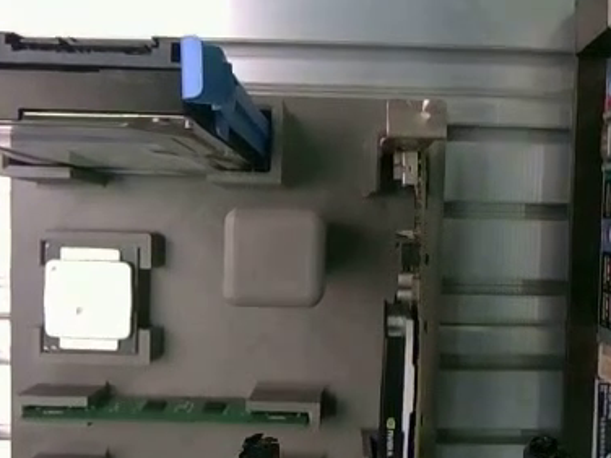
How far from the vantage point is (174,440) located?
0.329 meters

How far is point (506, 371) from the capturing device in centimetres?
32.4

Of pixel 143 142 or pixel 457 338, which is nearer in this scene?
pixel 143 142

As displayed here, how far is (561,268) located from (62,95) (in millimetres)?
249

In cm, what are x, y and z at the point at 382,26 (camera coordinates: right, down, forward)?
(4.0, -10.3, 33.0)

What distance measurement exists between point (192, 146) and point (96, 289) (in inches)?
4.98

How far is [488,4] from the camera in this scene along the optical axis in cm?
32.5

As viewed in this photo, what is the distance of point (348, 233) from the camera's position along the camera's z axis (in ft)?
1.068

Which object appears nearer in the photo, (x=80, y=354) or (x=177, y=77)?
(x=177, y=77)

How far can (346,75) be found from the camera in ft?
1.089

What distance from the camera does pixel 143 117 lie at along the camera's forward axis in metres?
0.182

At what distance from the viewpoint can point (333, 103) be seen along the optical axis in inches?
12.84

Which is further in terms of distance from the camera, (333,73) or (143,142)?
(333,73)

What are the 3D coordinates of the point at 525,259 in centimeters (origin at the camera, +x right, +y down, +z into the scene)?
(11.5, 1.6, 32.4)

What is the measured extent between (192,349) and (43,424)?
8.5 centimetres

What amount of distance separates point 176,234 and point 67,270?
5.3 centimetres

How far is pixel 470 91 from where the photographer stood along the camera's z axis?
326mm

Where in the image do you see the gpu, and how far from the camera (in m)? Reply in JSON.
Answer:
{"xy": [398, 401], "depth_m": 0.249}
